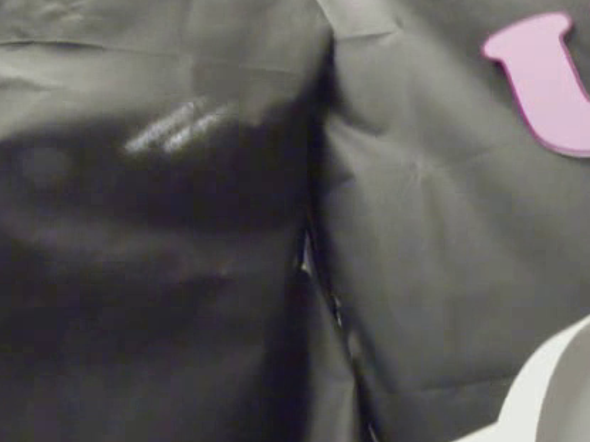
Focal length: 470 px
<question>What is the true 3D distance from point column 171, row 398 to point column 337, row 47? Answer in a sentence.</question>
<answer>The real-world distance between point column 171, row 398 and point column 337, row 47 is approximately 0.753m.</answer>
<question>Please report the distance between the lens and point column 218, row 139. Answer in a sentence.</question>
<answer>Looking through the camera, point column 218, row 139 is about 0.634m away.</answer>
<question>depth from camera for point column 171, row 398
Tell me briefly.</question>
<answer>The depth at point column 171, row 398 is 0.450m.</answer>
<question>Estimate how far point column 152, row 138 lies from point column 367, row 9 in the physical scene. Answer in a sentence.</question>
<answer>distance from point column 367, row 9 to point column 152, row 138 is roughly 0.558m</answer>
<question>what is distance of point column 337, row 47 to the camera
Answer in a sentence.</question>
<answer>The range from the camera to point column 337, row 47 is 0.886m.</answer>
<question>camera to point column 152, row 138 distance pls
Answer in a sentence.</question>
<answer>The distance between the camera and point column 152, row 138 comes out to 0.557m.</answer>
